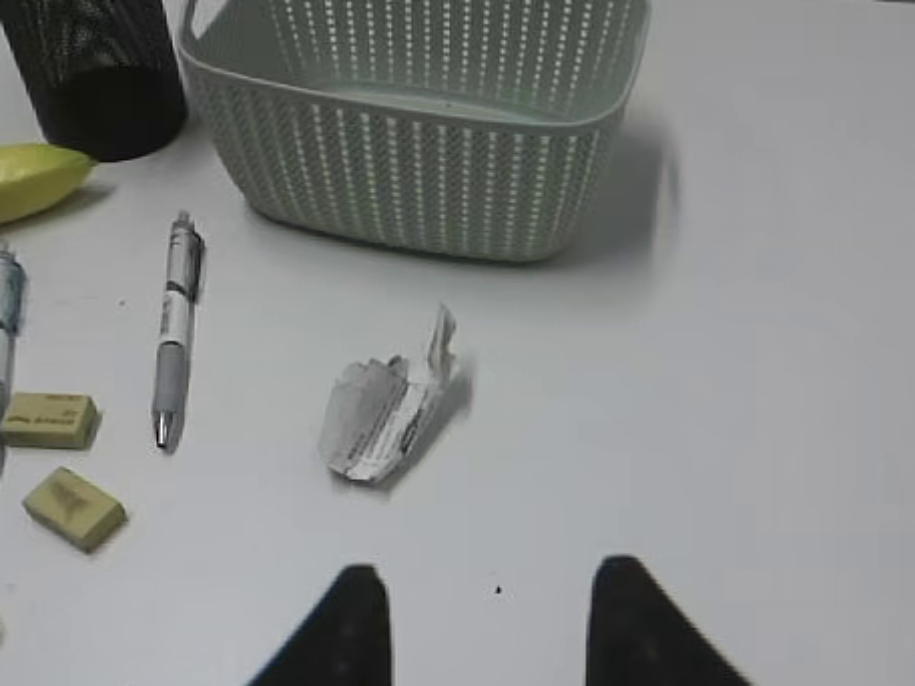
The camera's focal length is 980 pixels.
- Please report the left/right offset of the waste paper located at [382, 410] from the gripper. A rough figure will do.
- Laterally, the waste paper located at [382, 410] lies away from the gripper tips by 41 mm left.
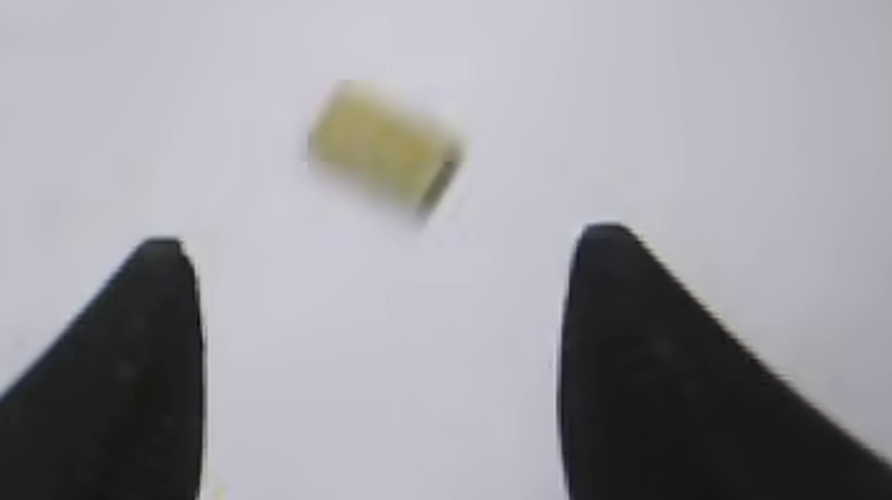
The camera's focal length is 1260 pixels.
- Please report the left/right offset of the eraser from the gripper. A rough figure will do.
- Laterally, the eraser lies away from the gripper tips by 4 mm right.
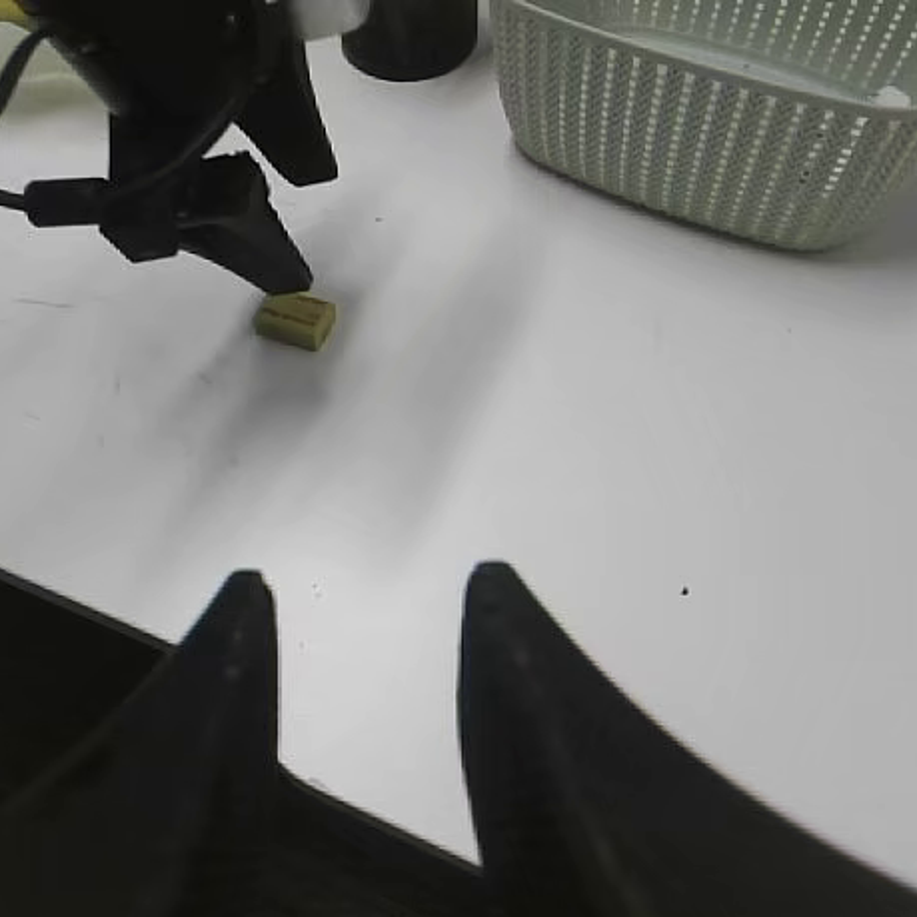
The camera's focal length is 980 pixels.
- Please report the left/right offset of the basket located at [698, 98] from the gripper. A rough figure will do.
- Laterally, the basket lies away from the gripper tips by 135 mm right.
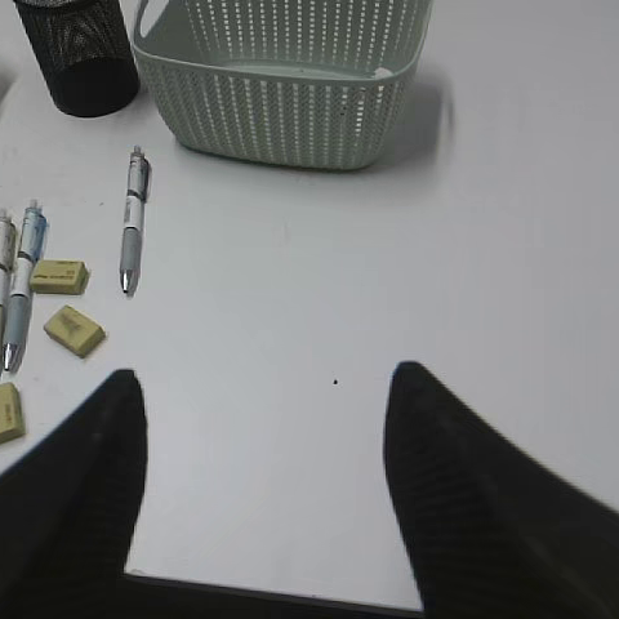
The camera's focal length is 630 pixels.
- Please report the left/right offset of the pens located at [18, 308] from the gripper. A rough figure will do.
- Laterally, the pens located at [18, 308] lie away from the gripper tips by 154 mm left.
